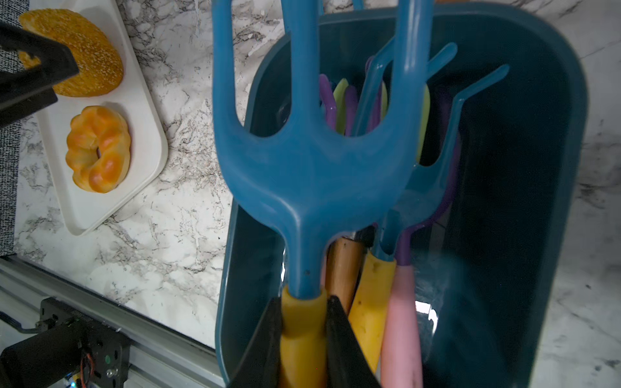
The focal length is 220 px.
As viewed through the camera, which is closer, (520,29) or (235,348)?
(520,29)

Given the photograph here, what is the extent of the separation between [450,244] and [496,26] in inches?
4.91

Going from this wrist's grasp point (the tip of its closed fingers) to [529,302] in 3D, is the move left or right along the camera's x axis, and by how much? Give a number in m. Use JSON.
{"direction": "right", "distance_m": 0.101}

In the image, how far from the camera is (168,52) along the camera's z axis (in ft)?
0.889

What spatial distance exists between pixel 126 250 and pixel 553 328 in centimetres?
42.5

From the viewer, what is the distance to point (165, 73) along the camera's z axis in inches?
10.71

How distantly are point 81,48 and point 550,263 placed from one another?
0.456 meters

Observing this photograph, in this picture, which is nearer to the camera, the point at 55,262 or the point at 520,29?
the point at 520,29

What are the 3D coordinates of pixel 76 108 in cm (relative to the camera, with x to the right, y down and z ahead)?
(-34.4, -11.3, 33.0)

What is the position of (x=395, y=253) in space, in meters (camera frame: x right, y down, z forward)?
(0.058, 0.038, 0.136)

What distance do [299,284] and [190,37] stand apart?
302 millimetres

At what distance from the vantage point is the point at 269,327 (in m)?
0.065

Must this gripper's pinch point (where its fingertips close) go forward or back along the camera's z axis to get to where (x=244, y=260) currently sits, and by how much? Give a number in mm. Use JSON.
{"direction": "forward", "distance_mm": 64}

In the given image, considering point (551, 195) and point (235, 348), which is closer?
point (551, 195)

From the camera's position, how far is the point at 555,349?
14.0 centimetres

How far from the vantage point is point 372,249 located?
137 millimetres

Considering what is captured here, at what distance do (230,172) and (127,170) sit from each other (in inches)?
11.30

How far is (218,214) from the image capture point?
0.238 meters

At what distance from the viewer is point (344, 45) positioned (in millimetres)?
141

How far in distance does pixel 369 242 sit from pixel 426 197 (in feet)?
0.147

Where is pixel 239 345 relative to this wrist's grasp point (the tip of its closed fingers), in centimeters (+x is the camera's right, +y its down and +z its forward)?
(-4.7, 5.8, 6.6)

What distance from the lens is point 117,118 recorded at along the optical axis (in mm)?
276

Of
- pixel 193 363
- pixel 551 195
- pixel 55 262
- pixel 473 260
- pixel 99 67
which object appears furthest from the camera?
pixel 55 262

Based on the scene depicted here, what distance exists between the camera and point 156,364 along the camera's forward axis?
10.40 inches

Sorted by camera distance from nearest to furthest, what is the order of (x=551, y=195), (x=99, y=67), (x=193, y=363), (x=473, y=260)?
1. (x=551, y=195)
2. (x=473, y=260)
3. (x=193, y=363)
4. (x=99, y=67)

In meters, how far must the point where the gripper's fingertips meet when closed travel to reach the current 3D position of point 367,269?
0.058

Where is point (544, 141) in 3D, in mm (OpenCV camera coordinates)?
(114, -20, 102)
